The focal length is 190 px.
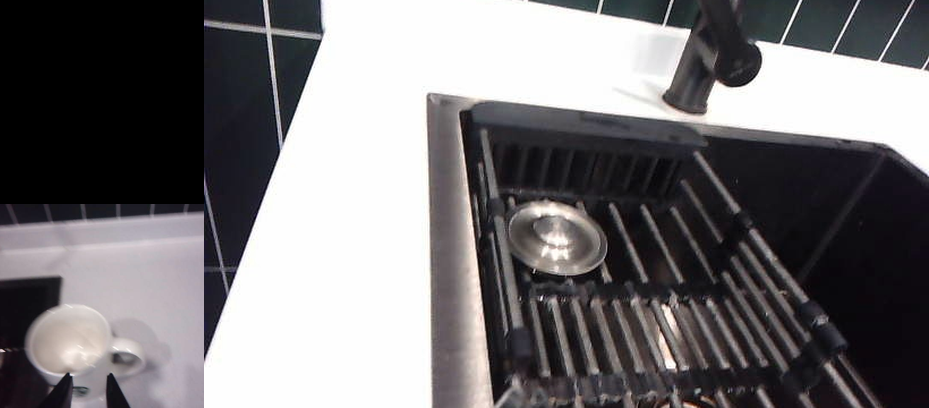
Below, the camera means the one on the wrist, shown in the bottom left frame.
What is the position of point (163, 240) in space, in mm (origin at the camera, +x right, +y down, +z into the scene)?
(152, -161, 470)

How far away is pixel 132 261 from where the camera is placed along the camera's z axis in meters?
0.430

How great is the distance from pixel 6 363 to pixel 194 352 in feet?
1.335

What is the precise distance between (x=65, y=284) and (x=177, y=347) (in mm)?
239

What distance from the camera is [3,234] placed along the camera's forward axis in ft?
1.478

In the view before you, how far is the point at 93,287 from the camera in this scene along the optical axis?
14.94 inches

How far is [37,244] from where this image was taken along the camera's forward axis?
1.544 feet

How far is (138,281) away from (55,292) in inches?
6.45

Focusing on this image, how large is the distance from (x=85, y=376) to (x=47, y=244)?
1.239 ft

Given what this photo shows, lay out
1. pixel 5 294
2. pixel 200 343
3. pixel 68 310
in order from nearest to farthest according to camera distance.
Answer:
1. pixel 68 310
2. pixel 200 343
3. pixel 5 294

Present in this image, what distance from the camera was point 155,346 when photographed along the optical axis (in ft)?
0.936

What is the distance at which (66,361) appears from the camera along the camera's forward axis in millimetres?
247

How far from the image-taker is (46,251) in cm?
47.3

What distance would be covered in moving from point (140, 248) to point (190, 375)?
0.313 meters

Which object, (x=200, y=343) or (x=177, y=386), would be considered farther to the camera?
(x=200, y=343)

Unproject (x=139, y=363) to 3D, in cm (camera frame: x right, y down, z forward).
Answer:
(4.4, 6.7, 22.3)

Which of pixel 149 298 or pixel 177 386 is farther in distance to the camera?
pixel 149 298

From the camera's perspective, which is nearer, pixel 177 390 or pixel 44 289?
pixel 177 390

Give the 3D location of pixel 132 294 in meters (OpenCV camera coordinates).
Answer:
(0.058, -0.023, 0.362)

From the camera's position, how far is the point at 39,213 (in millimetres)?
431

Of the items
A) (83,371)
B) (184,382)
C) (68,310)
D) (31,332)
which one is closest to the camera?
(83,371)

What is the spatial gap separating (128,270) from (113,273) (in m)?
0.033

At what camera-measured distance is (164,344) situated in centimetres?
28.7
